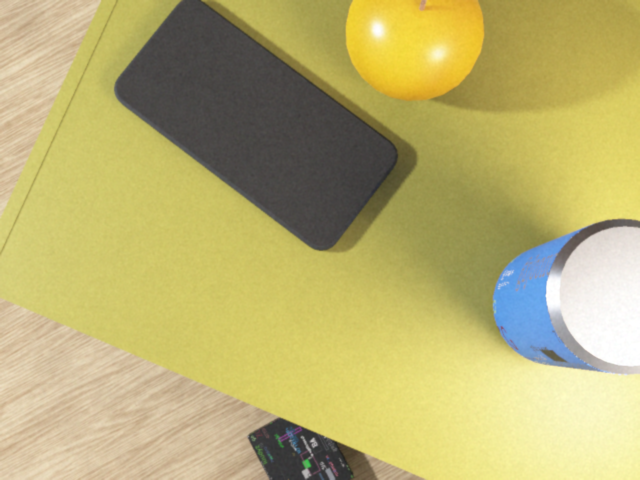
Input: camera to the phone seen at 256,123 distance pls
No need to be exact.
Output: 0.49 m
Input: What depth does the camera see the can seen at 576,300 at? No need to be exact.
Output: 0.37 m
Input: the depth at the box seen at 298,453? No need to be exact.
Output: 0.85 m
